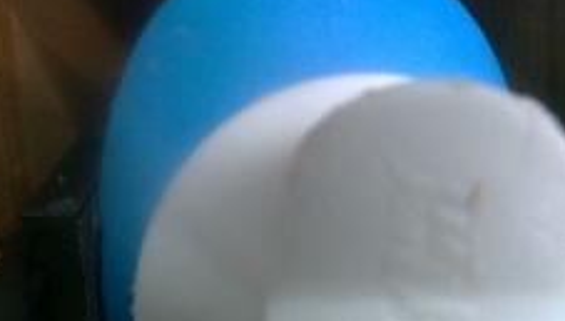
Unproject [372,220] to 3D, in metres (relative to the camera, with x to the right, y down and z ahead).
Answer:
(0.009, 0.006, 0.059)

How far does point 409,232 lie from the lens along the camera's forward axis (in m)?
0.06

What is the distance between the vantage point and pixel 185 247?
0.217ft

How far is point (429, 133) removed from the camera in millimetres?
61

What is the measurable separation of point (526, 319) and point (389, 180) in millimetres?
20

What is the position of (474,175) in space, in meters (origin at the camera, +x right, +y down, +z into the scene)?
(0.020, 0.001, 0.060)

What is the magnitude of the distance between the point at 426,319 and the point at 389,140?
0.02 meters

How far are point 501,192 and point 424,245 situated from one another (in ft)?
0.03

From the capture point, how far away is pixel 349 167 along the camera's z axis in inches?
2.35

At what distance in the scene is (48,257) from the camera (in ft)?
0.26

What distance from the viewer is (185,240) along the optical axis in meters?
0.07

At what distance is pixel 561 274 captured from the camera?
0.06 m

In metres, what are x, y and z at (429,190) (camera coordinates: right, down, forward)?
(0.015, 0.003, 0.060)

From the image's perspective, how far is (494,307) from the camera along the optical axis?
2.35 inches

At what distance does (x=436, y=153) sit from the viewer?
0.06 metres
